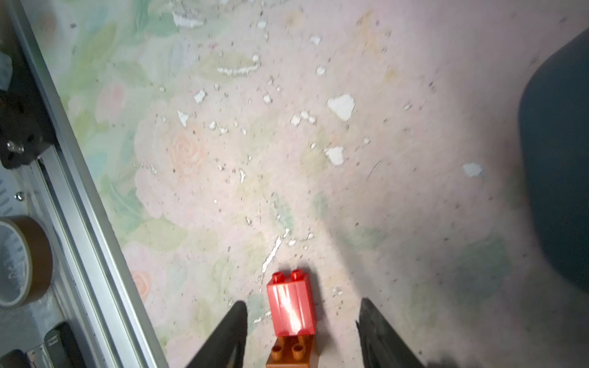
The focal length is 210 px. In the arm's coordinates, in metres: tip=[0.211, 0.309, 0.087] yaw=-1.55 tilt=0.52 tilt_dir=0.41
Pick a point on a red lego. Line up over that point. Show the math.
Red lego: pixel (289, 290)
Where the gripper would land: (316, 260)
Offset right in the picture ≈ -0.017 m
Offset up in the picture ≈ -0.017 m
Picture right, in the arm's axes = (cos(yaw), sin(yaw)) = (cos(-1.55), sin(-1.55)) = (0.021, -1.000)
Picture up, in the arm's axes = (-sin(yaw), cos(yaw)) = (1.000, 0.021)
Move = offset right × picture right + offset up × picture up = -0.017 × (0.021, -1.000) + (-0.017) × (1.000, 0.021) = (-0.017, 0.017) m
Goal = tip + move = (0.211, 0.309) + (-0.017, 0.017) = (0.194, 0.326) m
Distance to move = √((-0.017)² + 0.017²) = 0.024 m
Lined up to begin with (within 0.02 m)? 0.024 ≥ 0.02, so no
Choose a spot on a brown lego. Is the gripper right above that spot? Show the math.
Brown lego: pixel (293, 353)
Where the gripper would land: (316, 260)
Offset right in the picture ≈ -0.013 m
Offset up in the picture ≈ -0.054 m
Picture right, in the arm's axes = (cos(yaw), sin(yaw)) = (cos(-1.55), sin(-1.55)) = (0.021, -1.000)
Picture up, in the arm's axes = (-sin(yaw), cos(yaw)) = (1.000, 0.021)
Move = offset right × picture right + offset up × picture up = -0.013 × (0.021, -1.000) + (-0.054) × (1.000, 0.021) = (-0.054, 0.012) m
Goal = tip + move = (0.211, 0.309) + (-0.054, 0.012) = (0.157, 0.321) m
Distance to move = √((-0.054)² + 0.012²) = 0.055 m
Lined up (within 0.02 m)? 0.055 ≥ 0.02, so no
